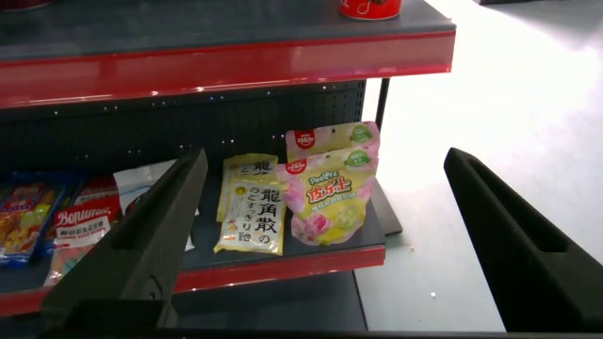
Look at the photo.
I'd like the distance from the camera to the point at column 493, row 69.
196.3 cm

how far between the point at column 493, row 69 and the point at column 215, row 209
203.9 cm

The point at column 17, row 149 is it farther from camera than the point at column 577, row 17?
nope

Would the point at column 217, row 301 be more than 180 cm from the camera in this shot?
nope

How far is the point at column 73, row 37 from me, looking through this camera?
30.9 cm

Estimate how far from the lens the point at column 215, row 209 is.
67.9 cm

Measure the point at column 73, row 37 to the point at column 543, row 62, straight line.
253.1 cm

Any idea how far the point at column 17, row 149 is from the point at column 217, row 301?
65.3 cm

